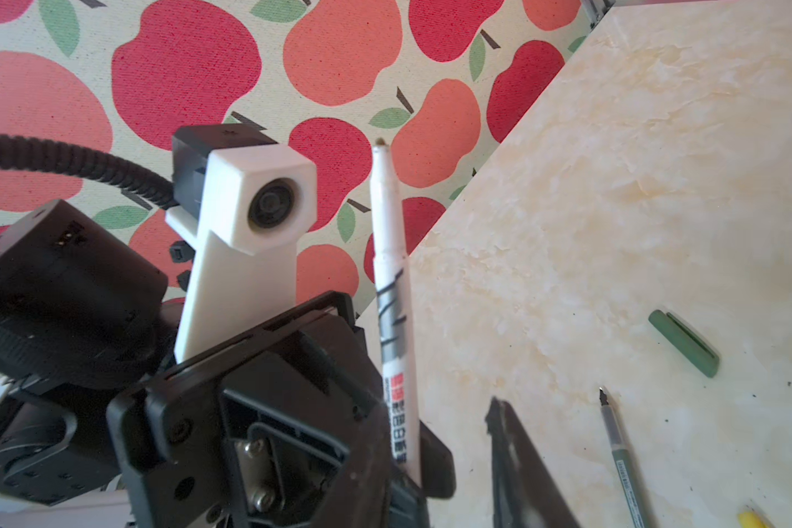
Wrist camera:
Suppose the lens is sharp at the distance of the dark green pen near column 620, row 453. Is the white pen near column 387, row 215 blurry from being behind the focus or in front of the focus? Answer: In front of the focus
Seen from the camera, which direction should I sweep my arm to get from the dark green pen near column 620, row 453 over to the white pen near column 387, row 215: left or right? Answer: Left
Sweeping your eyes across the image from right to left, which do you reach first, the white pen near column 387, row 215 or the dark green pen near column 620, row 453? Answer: The dark green pen
